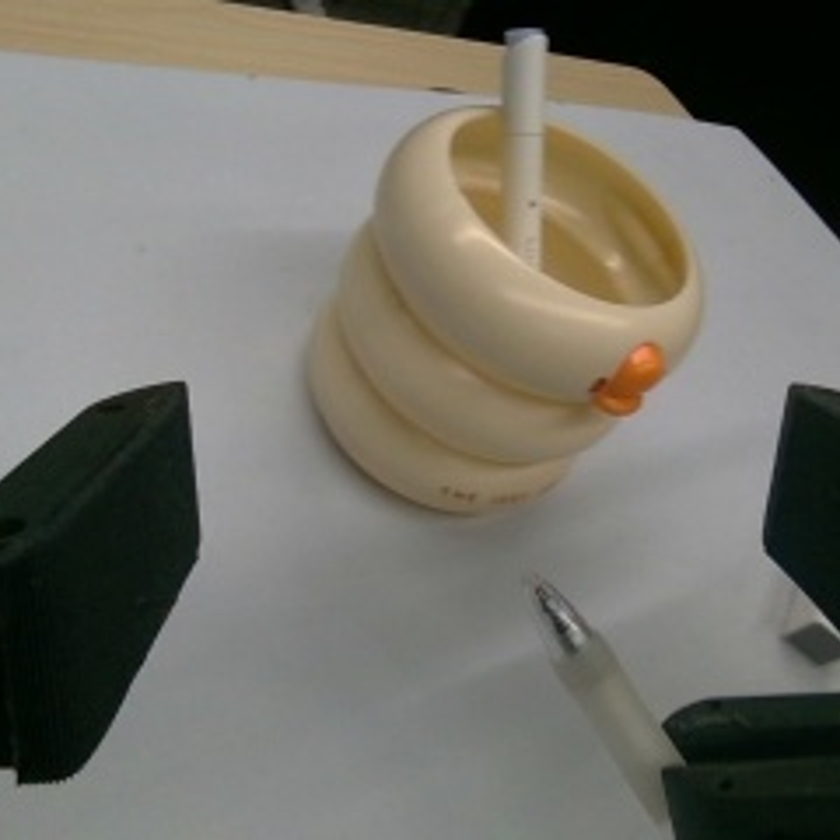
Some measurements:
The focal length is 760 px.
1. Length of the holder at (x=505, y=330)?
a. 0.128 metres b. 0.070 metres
a
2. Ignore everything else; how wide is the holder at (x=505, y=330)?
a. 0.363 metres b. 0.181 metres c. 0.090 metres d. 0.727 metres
c
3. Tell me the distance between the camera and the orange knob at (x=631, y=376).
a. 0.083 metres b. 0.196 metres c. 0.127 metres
b
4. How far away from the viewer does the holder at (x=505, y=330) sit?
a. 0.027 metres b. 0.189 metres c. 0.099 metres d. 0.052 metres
b
